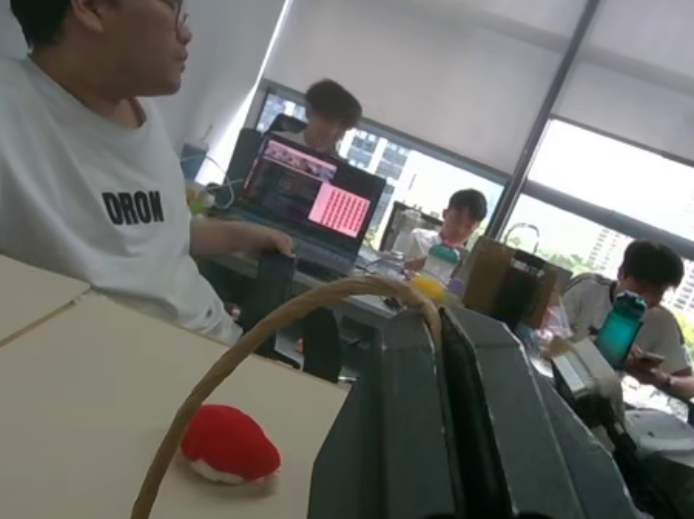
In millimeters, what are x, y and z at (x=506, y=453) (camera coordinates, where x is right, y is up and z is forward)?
(16, -20, 61)

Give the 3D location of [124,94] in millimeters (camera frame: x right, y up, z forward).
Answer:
(-333, 245, 924)

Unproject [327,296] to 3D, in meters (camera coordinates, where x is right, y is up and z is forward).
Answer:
(-0.004, -0.007, 0.106)

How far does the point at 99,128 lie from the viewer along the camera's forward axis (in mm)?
905

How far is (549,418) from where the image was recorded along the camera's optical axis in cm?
6.7

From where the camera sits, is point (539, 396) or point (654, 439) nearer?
point (539, 396)

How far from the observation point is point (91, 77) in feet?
2.911

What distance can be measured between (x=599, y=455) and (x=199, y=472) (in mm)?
402

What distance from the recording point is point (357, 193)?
4.887ft

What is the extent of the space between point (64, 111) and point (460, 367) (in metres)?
0.915

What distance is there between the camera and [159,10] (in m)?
0.873

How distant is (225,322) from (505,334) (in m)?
1.068

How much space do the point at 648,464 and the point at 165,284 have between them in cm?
78.4

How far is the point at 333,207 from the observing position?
58.43 inches

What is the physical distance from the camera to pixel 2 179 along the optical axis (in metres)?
0.783

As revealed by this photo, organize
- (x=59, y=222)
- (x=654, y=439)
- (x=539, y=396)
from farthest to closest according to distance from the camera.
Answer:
(x=59, y=222) → (x=654, y=439) → (x=539, y=396)

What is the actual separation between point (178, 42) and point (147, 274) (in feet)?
1.168

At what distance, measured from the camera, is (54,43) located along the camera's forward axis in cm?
87.0

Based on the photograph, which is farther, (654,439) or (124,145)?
(124,145)

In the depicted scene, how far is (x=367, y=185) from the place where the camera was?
1494 millimetres

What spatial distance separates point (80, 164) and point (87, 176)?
19 mm

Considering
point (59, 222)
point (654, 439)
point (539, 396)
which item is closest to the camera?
point (539, 396)

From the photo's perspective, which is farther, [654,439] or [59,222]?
[59,222]
